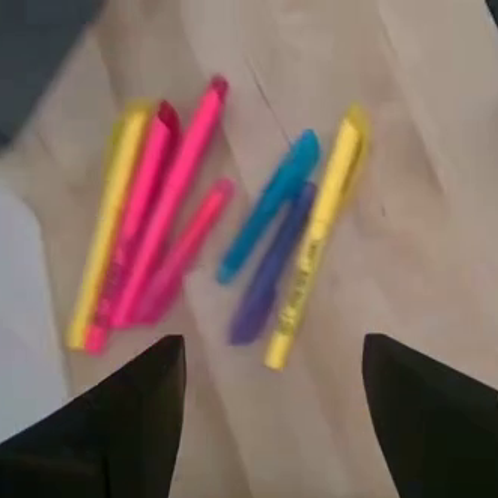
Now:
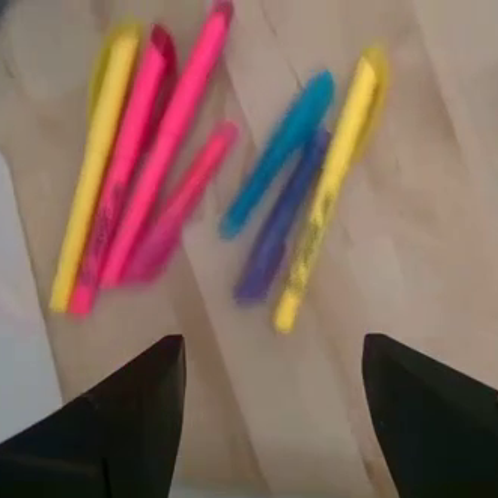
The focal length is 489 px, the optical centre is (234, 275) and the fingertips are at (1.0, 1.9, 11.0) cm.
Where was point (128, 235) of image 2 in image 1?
[136, 281]
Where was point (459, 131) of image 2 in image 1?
[443, 179]
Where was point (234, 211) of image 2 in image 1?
[230, 257]
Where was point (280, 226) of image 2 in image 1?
[271, 270]
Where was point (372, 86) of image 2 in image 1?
[354, 141]
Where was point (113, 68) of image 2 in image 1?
[125, 139]
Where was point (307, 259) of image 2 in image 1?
[296, 301]
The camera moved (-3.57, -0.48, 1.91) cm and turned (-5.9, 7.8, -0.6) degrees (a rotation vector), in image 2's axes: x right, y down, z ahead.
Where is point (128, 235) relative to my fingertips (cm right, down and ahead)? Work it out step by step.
Match in image 1: (136, 281)
Lens distortion: small
Without the rotation = (136, 281) rotated by (5.9, -7.8, 0.6) degrees = (64, 228)
Disparity in x = 64 - 128 = -64 px
Pixels from centre = 64 - 234 = -170 px
Depth = (focal length * move right - pixels from centre * move ahead) / disparity = (489 * (-3.57) - (-170) * 1.91) / (-64) = (-1745.73 - (-324.7)) / (-64) = -1421.03 / (-64) = 22.2 cm
Right of the camera = (x - centre x) * depth / focal length = (128 - 234) * 22.2 / 489 = -4.8 cm
Down from the camera = (y - centre y) * depth / focal length = (235 - 275) * 22.2 / 489 = -1.8 cm
From the fingertips = (right, down, depth) - fingertips = (-4.8, -1.8, 22.2) - (1.0, 1.9, 11.0) = (-5.8, -3.7, 11.2) cm
Between the fingers? no
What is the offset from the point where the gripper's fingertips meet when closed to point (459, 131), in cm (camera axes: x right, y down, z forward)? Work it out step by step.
Match in image 1: (443, 179)
Lens distortion: small
Without the rotation = (443, 179) rotated by (5.9, -7.8, 0.6) degrees = (373, 133)
Disparity in x = 373 - 459 = -86 px
Pixels from centre = 373 - 234 = 139 px
Depth = (focal length * move right - pixels from centre * move ahead) / disparity = (489 * (-3.57) - 139 * 1.91) / (-86) = (-1745.73 - 265.49) / (-86) = -2011.22 / (-86) = 23.4 cm
Right of the camera = (x - centre x) * depth / focal length = (459 - 234) * 23.4 / 489 = 10.8 cm
Down from the camera = (y - centre y) * depth / focal length = (131 - 275) * 23.4 / 489 = -6.9 cm
From the fingertips = (right, down, depth) - fingertips = (10.8, -6.9, 23.4) - (1.0, 1.9, 11.0) = (9.8, -8.8, 12.4) cm
Between the fingers? no
